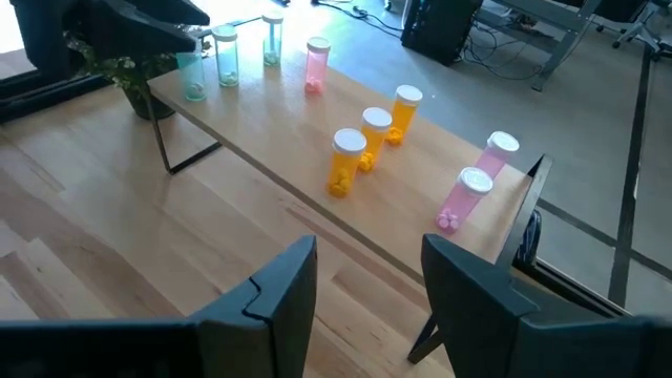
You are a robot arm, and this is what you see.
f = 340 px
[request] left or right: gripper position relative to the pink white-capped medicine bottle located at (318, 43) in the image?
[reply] right
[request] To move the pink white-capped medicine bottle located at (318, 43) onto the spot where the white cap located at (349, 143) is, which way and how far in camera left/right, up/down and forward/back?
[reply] 3.1cm to the right / 12.3cm down / 10.0cm back
